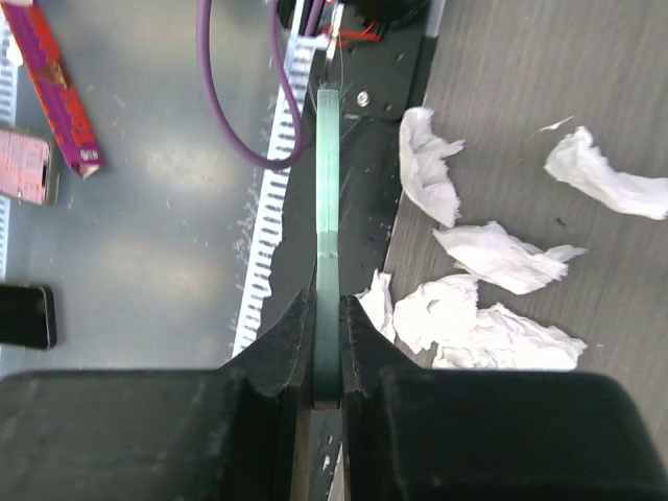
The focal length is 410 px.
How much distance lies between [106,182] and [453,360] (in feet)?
1.303

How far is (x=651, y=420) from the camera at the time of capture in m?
0.299

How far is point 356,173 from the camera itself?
351mm

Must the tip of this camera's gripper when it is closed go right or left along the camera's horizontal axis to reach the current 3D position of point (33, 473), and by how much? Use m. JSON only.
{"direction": "left", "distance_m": 0.019}

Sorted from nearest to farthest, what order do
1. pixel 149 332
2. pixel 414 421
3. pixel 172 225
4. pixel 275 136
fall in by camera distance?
pixel 414 421, pixel 275 136, pixel 172 225, pixel 149 332

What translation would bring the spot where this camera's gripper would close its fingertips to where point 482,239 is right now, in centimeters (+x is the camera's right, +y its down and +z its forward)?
(11.7, -2.6, 16.7)

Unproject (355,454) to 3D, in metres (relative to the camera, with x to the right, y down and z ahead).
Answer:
(0.003, 0.031, 0.061)

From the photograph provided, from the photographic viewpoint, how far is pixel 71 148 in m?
0.417

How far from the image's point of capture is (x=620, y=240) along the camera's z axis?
0.293 m

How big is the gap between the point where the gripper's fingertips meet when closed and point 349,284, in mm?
214

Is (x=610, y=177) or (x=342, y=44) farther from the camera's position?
(x=342, y=44)

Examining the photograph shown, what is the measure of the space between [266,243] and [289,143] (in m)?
0.095

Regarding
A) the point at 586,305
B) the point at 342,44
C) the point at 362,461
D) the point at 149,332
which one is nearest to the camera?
the point at 362,461

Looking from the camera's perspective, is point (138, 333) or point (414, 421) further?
point (138, 333)

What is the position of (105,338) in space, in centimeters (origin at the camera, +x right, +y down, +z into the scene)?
(-26.5, 10.2, 46.8)

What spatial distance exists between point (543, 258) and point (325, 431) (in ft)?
0.820

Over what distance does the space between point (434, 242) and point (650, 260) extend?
0.152 metres

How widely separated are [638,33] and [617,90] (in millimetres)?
37

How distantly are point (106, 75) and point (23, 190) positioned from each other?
0.554 feet

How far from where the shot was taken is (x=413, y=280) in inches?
13.61

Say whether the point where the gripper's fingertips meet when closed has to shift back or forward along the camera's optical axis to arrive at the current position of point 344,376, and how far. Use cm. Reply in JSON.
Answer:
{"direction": "back", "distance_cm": 7.3}

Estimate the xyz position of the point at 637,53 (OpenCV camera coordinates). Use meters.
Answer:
(0.207, -0.135, 0.278)

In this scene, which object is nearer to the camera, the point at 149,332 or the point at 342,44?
the point at 342,44

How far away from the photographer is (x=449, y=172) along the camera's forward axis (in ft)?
1.072

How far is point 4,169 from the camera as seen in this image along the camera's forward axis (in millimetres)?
471

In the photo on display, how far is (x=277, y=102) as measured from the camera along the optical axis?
36.8 centimetres

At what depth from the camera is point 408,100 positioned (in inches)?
12.89
